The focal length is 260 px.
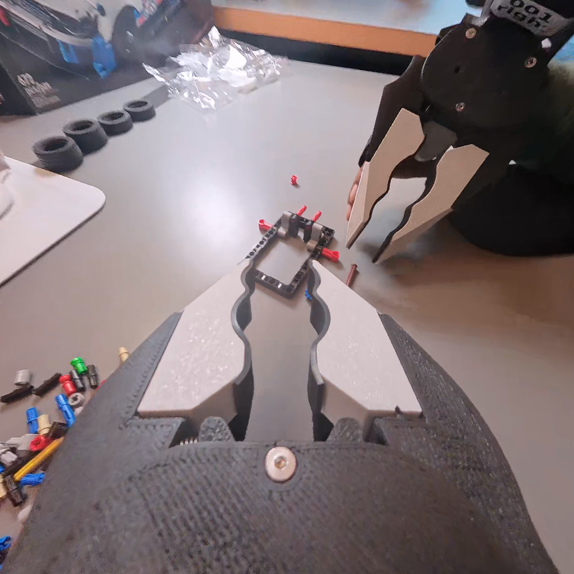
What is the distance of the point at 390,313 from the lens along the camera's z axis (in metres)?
0.212

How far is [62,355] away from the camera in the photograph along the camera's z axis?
0.182m

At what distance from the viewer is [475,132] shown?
17.8cm

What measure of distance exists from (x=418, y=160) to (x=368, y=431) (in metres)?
0.235

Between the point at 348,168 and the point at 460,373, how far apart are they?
0.261 m

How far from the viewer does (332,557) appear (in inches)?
1.57

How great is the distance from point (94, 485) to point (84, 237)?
0.879 feet

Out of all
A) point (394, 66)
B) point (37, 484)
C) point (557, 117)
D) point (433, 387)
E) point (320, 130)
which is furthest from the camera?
point (394, 66)

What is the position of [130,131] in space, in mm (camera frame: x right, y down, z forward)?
(-223, -223, 364)

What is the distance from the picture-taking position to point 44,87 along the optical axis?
37.3 centimetres

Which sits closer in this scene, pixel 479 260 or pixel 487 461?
pixel 487 461

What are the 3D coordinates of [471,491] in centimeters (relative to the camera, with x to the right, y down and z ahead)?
(3.6, 3.9, 5.1)

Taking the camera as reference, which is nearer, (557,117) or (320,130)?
(557,117)

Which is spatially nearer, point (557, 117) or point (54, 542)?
point (54, 542)

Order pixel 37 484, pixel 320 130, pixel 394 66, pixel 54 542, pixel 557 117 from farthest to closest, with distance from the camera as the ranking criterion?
pixel 394 66
pixel 320 130
pixel 557 117
pixel 37 484
pixel 54 542

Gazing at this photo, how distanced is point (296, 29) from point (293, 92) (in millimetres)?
181

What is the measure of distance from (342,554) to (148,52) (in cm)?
66.8

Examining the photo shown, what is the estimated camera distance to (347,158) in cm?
34.3

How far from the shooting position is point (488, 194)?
275 millimetres

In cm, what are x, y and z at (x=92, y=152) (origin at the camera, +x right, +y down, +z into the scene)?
(-25.2, -17.7, 33.1)

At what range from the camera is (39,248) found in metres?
0.232

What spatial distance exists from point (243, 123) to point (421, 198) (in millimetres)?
315

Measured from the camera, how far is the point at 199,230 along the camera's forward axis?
0.846 feet
